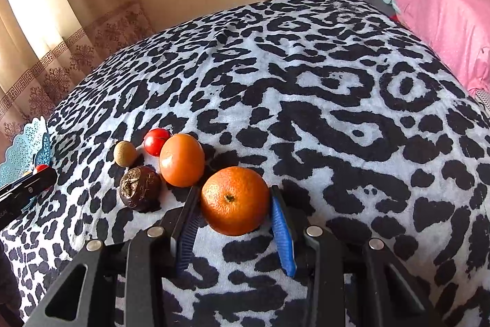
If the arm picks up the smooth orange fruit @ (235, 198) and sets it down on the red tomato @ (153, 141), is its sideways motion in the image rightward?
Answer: no
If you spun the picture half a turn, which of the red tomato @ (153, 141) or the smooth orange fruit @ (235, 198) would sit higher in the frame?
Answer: the smooth orange fruit
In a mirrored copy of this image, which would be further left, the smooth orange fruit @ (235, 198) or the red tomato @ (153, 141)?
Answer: the smooth orange fruit
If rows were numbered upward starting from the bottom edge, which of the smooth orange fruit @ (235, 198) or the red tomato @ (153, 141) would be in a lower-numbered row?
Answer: the smooth orange fruit
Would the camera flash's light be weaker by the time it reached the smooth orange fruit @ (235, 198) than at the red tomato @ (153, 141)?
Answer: no
